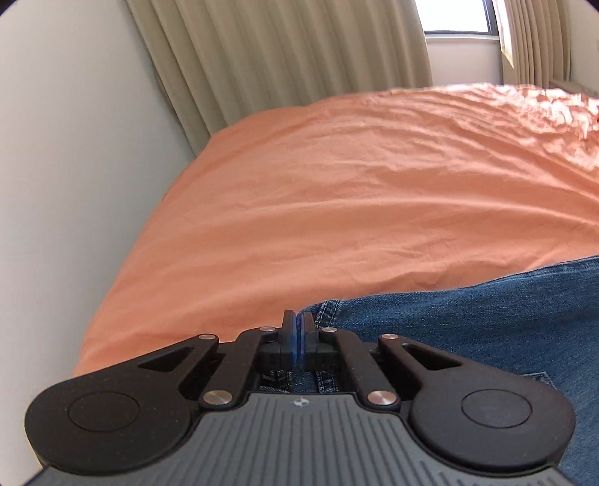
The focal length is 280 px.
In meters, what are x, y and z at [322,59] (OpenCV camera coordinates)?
(0.107, -0.944, 1.145)

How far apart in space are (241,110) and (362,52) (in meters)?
0.708

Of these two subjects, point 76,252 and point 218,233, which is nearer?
point 218,233

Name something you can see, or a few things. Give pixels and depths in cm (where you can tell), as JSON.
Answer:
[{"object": "orange bedsheet", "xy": [356, 194], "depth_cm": 40.4}, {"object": "bright window", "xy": [456, 16]}, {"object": "plain pale wall", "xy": [63, 179]}]

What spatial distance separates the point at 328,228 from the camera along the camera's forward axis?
365 millimetres

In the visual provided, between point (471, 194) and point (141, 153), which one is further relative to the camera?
point (141, 153)

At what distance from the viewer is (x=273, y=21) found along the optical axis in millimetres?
1026

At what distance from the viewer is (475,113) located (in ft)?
1.794

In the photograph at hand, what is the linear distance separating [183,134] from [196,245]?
133.0 cm

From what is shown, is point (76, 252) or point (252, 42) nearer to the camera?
point (76, 252)

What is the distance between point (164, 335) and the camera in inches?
11.73

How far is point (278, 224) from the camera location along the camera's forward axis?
392 mm

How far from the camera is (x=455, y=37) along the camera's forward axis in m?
1.068

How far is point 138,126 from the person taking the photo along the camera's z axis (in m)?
1.064

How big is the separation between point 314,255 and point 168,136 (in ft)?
4.427

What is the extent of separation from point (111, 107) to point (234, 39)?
2.259ft

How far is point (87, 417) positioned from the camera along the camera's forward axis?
0.139ft

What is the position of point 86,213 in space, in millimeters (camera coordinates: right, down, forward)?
(-750, -132, 766)
